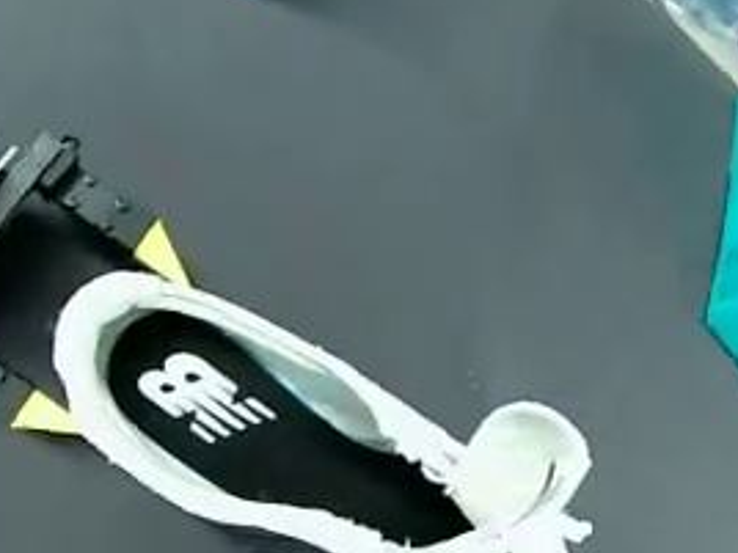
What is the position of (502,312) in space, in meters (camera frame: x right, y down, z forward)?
(0.084, 0.020, 0.357)

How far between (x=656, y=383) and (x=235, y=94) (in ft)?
1.144

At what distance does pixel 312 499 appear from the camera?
0.898 feet

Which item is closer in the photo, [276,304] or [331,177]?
[276,304]

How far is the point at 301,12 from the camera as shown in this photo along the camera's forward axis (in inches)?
14.85

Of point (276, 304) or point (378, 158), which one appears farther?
point (378, 158)

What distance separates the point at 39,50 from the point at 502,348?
35.1 centimetres

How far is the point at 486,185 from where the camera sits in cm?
37.9

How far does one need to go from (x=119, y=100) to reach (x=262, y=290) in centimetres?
14.9

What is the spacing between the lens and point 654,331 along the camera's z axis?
39.7 centimetres

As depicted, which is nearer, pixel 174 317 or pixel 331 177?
pixel 174 317

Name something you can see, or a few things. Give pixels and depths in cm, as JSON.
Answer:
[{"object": "black insole", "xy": [229, 425], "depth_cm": 25.3}]

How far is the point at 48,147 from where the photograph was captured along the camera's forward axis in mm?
235

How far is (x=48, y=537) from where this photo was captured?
0.792ft

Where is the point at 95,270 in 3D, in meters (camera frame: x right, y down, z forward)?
(-0.146, -0.007, 0.288)

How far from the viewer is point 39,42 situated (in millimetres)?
316

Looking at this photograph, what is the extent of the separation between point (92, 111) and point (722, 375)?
0.501 meters

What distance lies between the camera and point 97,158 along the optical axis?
306 mm
